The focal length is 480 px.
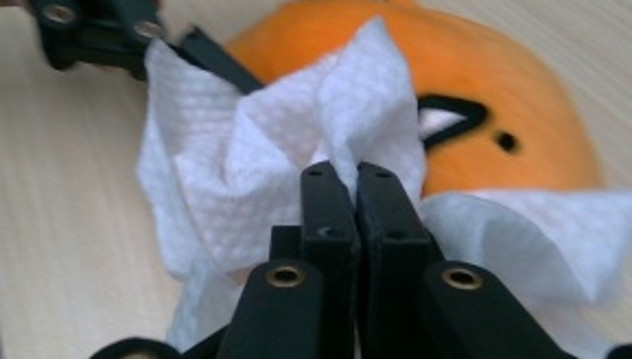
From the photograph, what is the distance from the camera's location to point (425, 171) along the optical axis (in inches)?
4.82

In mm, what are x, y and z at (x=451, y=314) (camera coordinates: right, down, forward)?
(17, 17, 62)

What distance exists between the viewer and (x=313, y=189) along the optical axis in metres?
0.092

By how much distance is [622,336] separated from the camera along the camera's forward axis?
0.581ft

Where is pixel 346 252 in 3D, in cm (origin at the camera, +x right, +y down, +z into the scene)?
(0.5, 1.1, 7.5)

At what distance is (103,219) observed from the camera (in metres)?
0.205

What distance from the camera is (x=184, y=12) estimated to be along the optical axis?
0.294 meters

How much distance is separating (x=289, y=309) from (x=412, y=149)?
0.072 m

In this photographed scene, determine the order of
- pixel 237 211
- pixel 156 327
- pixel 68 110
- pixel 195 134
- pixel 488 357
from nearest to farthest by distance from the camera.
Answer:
pixel 488 357
pixel 237 211
pixel 195 134
pixel 156 327
pixel 68 110

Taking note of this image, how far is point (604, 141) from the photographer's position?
0.230 metres

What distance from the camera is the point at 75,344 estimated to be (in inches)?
6.85

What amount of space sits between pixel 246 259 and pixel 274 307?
0.157 feet

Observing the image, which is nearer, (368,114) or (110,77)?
(368,114)

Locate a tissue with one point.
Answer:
(272, 165)

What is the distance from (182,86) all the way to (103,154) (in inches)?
4.53

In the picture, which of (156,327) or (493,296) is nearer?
(493,296)

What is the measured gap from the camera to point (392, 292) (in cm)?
7.5

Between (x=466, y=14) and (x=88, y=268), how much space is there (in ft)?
0.821
